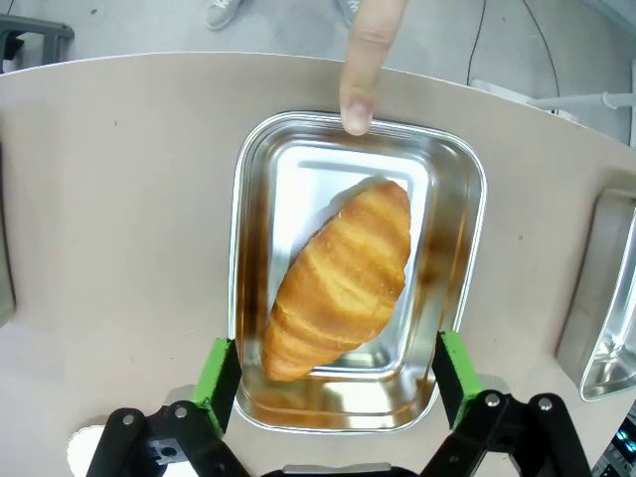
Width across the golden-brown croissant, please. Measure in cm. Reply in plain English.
Maybe 6.7 cm.
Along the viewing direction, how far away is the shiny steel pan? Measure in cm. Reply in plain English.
Maybe 20.1 cm.
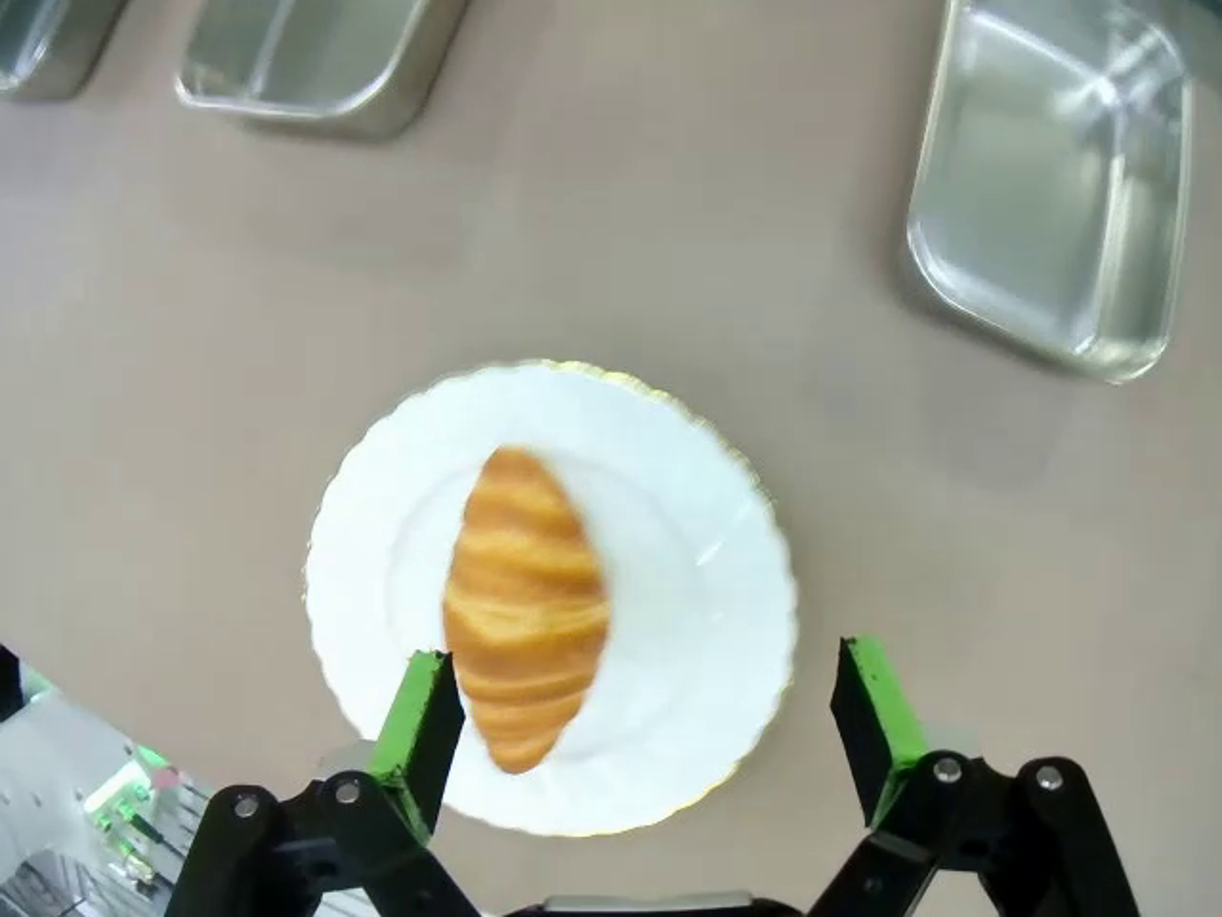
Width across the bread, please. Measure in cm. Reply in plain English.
Maybe 6.9 cm.
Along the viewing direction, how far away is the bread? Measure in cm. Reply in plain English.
Maybe 26.8 cm.
